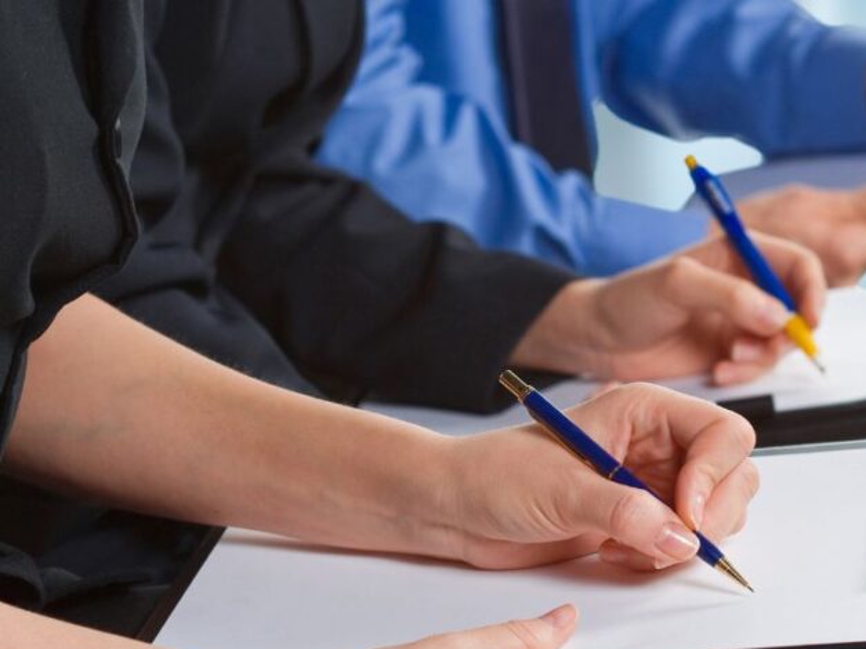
Operator: So how far is the blank paper at 620,609 from the point at 158,147 in m? Round it.
Robot: 0.4 m
Operator: Tell me how far into the scene the point at 217,508 sits, measured from the camera. (Unit: m) Round it.
Robot: 1.2 m
Operator: What's the z-distance of the blank paper at 620,609 from the camera in m? Round it.
Robot: 1.1 m
Operator: Farther one, the point at 720,350 or the pen at 601,461?
Robot: The point at 720,350
Operator: How far is the point at 158,147 from me, looking through this camera in m? Round it.
Robot: 1.5 m
Operator: Give the 3D distance separating the point at 97,543 and the pen at 601,461. (Unit: m) Round it.
Robot: 0.3 m
Operator: Checking: how far is the point at 217,508 from the point at 720,350 in m? Round it.
Robot: 0.3 m
